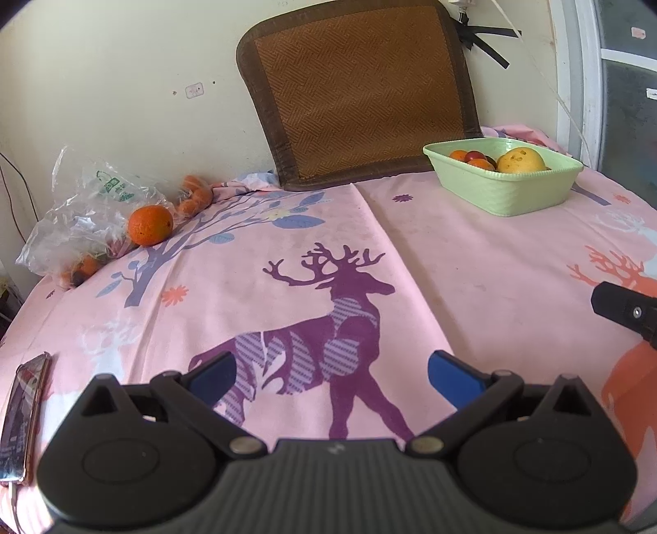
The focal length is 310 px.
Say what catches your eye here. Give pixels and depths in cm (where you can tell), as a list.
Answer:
- pink table [472, 263]: 24.2 cm
- green basket [507, 187]: 26.0 cm
- orange [150, 225]: 38.7 cm
- phone [22, 415]
- big yellow fruit [520, 160]: 28.1 cm
- crinkly plastic bag [88, 205]: 39.0 cm

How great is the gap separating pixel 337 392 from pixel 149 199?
0.429 m

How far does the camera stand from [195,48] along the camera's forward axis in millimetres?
380

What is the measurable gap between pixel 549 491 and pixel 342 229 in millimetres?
306

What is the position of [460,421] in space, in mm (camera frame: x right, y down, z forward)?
(31, 35, 67)

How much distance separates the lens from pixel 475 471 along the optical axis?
0.157ft

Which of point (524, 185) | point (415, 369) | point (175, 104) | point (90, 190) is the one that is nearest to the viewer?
point (415, 369)

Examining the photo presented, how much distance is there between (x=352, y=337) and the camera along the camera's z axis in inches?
8.04

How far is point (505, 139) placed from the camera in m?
0.388

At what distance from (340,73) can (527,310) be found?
0.468m

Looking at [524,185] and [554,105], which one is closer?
[524,185]

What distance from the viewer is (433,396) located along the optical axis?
159mm

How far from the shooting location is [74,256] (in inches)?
14.40

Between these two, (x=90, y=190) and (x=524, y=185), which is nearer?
(x=524, y=185)

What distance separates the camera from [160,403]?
0.076 meters

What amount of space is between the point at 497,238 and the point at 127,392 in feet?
0.979

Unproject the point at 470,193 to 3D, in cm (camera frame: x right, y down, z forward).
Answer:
(15.4, -10.2, 31.7)

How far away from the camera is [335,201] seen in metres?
0.398
